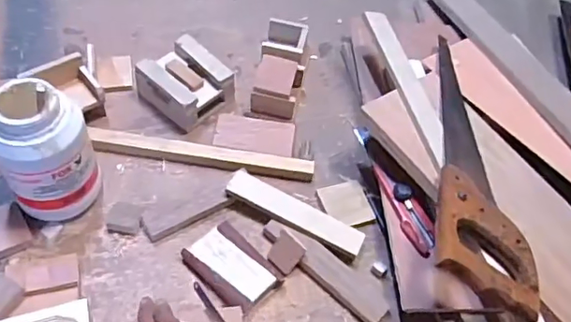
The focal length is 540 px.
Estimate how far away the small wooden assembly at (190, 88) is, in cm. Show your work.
Edges: (142, 59), (209, 115)
True size across the line of sight ~ 12.0 cm
Size in pixels = sqrt((209 - 142)**2 + (115 - 59)**2) = 87 px
Depth = focal length * true size / size in pixels = 540 * 12.0 / 87 = 74.5 cm
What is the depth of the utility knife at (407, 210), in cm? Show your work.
Edges: (373, 163), (431, 253)
True size across the line of sight ~ 12.7 cm
Size in pixels = sqrt((431 - 373)**2 + (253 - 163)**2) = 107 px
Depth = focal length * true size / size in pixels = 540 * 12.7 / 107 = 64.1 cm
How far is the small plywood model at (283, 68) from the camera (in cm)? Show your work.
Edges: (290, 21), (270, 117)
True size across the line of sight ~ 14.2 cm
Size in pixels = sqrt((290 - 270)**2 + (117 - 21)**2) = 98 px
Depth = focal length * true size / size in pixels = 540 * 14.2 / 98 = 78.2 cm
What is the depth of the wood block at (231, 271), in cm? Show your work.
Edges: (201, 237), (262, 298)
True size across the line of sight ~ 9.8 cm
Size in pixels = sqrt((262 - 201)**2 + (298 - 237)**2) = 86 px
Depth = focal length * true size / size in pixels = 540 * 9.8 / 86 = 61.5 cm
